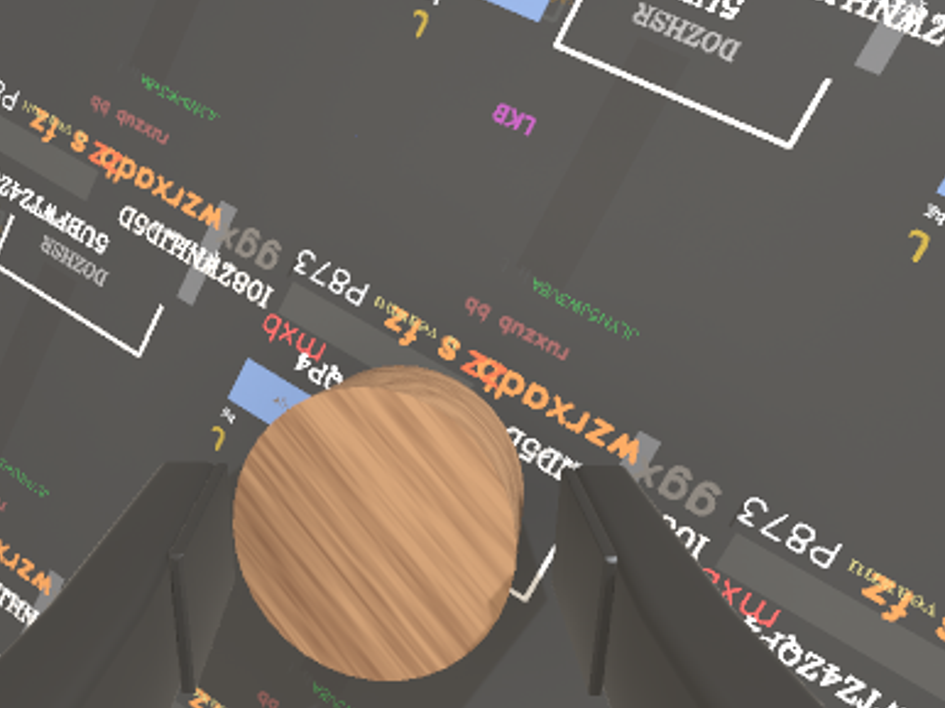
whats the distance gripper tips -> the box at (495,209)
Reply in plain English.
Close to 0.057 metres.
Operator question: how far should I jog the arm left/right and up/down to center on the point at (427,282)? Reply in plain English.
0.006 metres to the right and 0.033 metres up to line up with the point at (427,282).
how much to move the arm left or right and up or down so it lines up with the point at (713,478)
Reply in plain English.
0.055 metres to the right and 0.003 metres up should do it.
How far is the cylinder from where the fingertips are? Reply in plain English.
Around 0.005 metres, I'd say.
